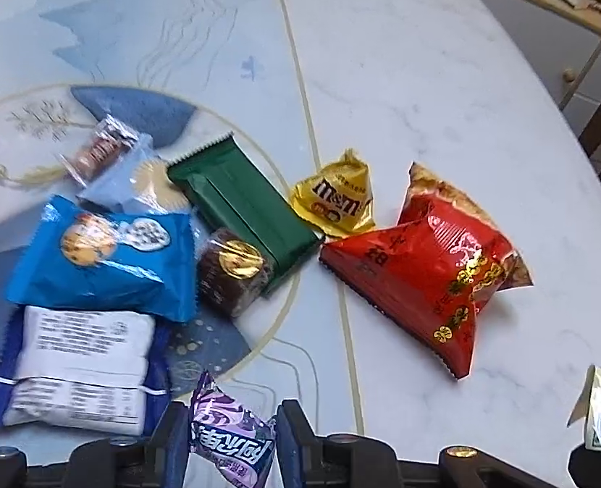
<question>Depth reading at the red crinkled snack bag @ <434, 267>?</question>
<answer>Approximately 27 centimeters.</answer>
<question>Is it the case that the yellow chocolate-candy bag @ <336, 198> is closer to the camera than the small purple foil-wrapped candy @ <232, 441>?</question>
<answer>No.</answer>
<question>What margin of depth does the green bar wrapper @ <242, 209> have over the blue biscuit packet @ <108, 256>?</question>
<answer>Approximately 6 centimeters.</answer>
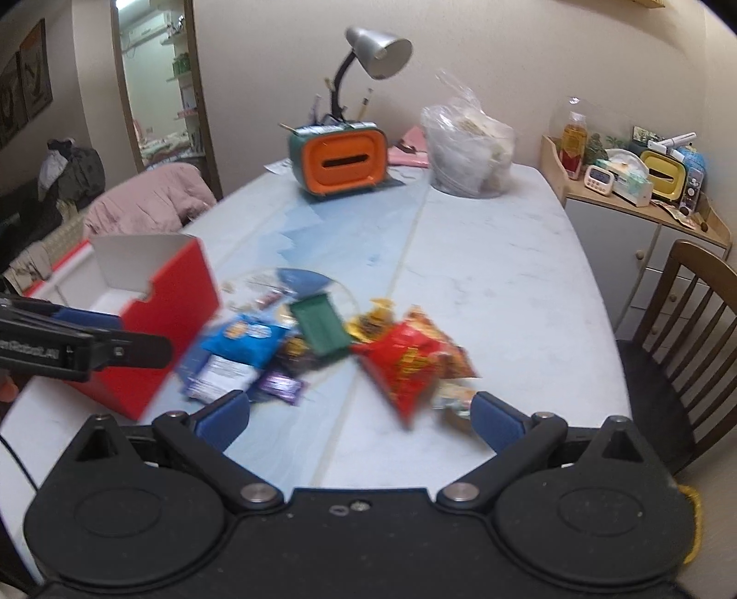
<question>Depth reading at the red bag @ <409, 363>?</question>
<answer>Approximately 29 centimeters.</answer>
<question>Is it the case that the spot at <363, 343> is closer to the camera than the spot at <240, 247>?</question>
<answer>Yes.</answer>
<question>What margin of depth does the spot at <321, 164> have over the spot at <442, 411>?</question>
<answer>Approximately 33 centimeters.</answer>
